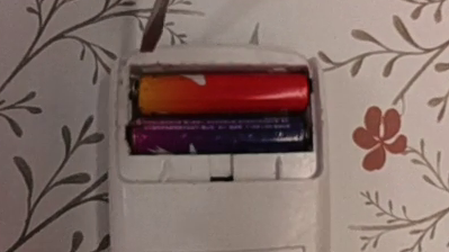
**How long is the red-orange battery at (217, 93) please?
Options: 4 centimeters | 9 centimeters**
4 centimeters

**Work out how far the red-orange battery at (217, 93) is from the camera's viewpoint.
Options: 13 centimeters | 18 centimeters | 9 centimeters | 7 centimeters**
9 centimeters

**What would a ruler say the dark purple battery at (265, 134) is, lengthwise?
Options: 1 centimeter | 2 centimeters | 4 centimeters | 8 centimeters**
4 centimeters

